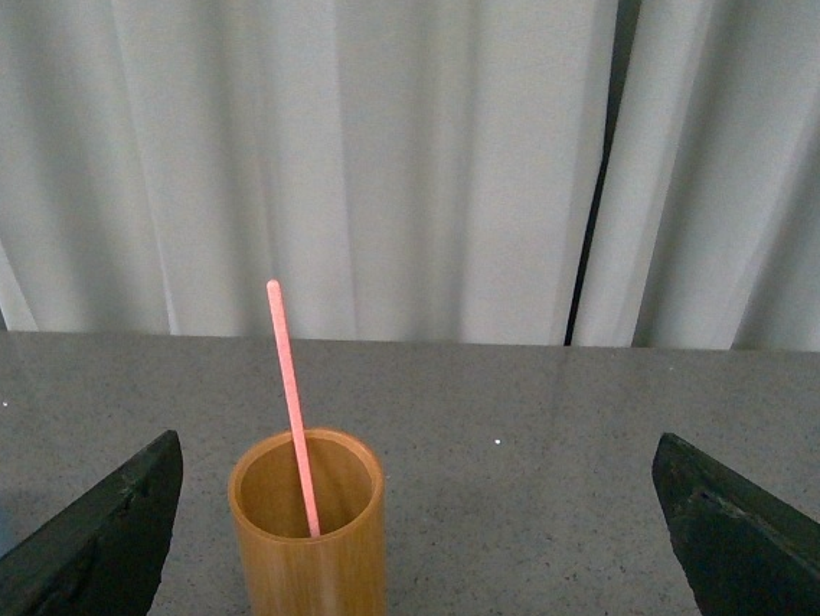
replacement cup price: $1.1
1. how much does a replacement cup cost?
$1.1
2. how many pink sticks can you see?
just one
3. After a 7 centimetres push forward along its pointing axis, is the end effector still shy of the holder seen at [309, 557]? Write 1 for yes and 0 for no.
1
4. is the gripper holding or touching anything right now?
no, its fingers are open with nothing between them.
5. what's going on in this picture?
a brownish-orange cup with a pink stick in it sits on a speckled grey surface in front of a pale curtain, with dark gripper fingers at either side.
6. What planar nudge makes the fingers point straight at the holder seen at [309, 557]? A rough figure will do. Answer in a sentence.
Lining up the fingers on the holder seen at [309, 557] means moving them 3 centimetres left and 16 centimetres down.
